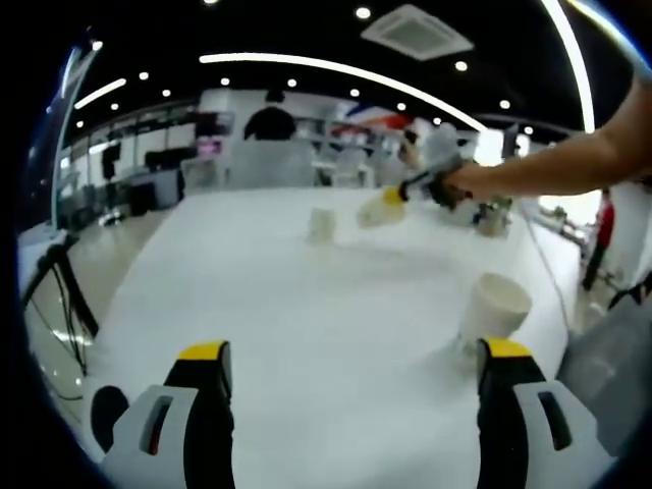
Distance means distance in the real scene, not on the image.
Pixel (330, 418) and pixel (365, 436) are 4 cm apart.
The offset in depth of pixel (204, 128) relative to pixel (365, 436) is 185 cm.
For pixel (340, 351) versus pixel (454, 186), the deeper object is pixel (454, 186).
The scene depth at pixel (330, 418) is 15 cm.
From the lens, pixel (423, 248) is about 54 cm away.
